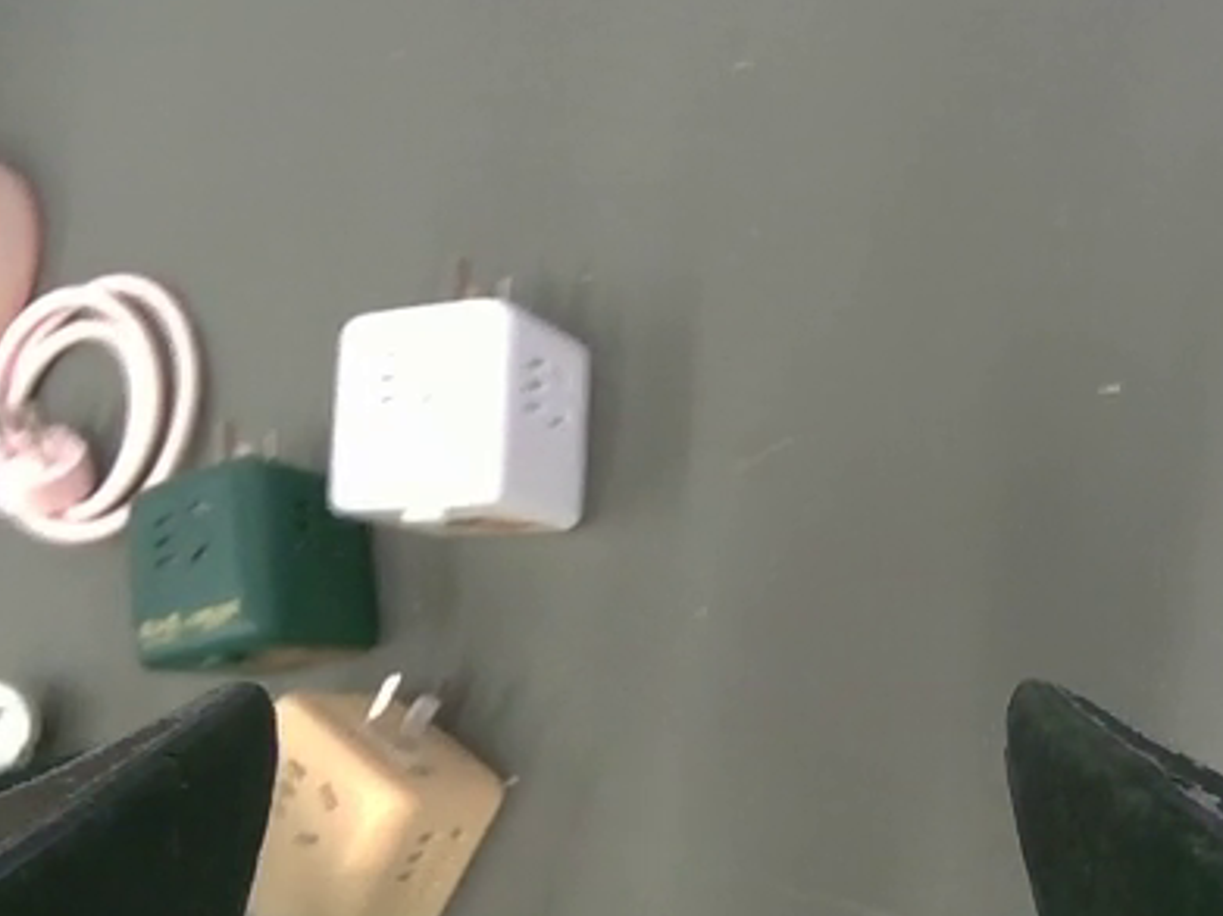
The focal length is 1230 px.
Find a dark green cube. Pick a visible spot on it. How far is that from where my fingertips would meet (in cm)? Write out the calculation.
Where the fingertips would meet: at (638, 708), depth ≈ 14.9 cm
Dark green cube: at (254, 579), depth ≈ 35.9 cm
Forward = object depth − fingertip depth = 35.9 − 14.9 = 21.0 cm
Right of the fingertips ≈ -11.8 cm
Down from the fingertips ≈ -0.9 cm
Total distance = √(forward² + right² + down²) = √(21.0² + (-11.8)² + (-0.9)²) = 24.1 cm
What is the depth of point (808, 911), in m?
0.33
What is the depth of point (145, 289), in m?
0.47
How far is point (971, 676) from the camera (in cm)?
31.9
